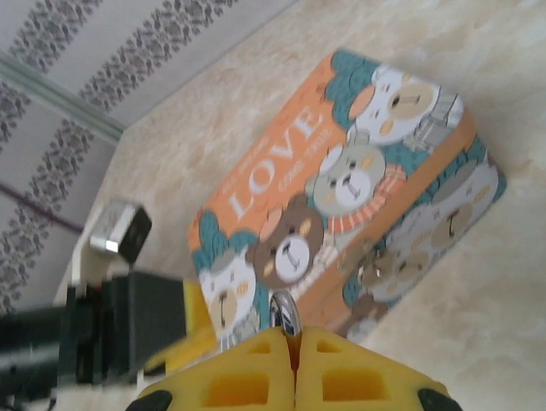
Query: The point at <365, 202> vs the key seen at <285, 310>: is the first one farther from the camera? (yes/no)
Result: yes
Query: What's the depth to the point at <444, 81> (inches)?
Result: 10.7 inches
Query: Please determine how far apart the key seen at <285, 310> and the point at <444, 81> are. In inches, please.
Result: 9.7 inches
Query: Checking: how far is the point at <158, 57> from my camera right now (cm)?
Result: 69.5 centimeters
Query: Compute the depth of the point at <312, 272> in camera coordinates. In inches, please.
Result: 7.2 inches
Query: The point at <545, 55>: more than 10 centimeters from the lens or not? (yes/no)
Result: yes
